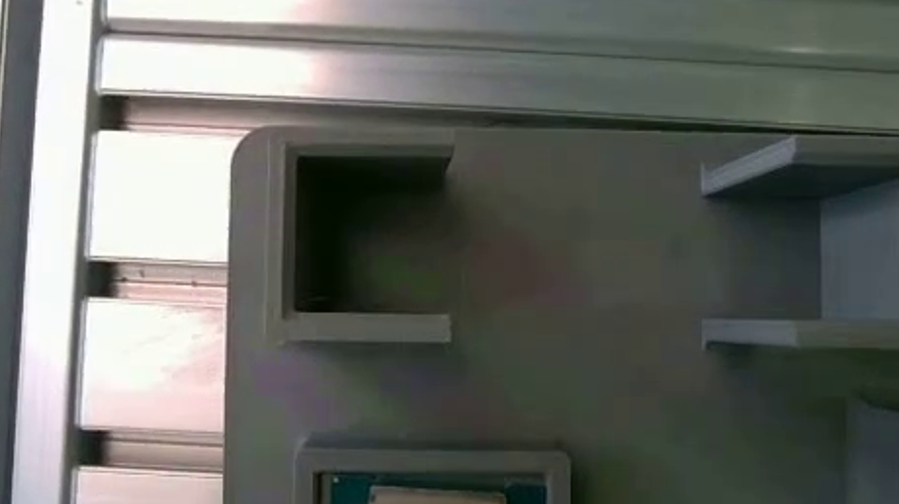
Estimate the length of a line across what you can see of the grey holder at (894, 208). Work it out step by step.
Real size ≈ 3.7 cm
Edge pixels: (839, 139), (839, 346)
Apparent size = 346 − 139 = 207 px
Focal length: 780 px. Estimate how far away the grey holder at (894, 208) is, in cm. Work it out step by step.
Distance = focal length × real size ÷ apparent size = 780 × 3.7 ÷ 207 = 13.9 cm
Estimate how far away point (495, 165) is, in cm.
17.7
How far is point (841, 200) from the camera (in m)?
0.167
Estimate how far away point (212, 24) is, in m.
0.186
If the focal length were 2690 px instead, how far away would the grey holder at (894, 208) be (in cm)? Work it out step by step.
Distance = focal length × real size ÷ apparent size = 2690 × 3.7 ÷ 207 = 48.1 cm
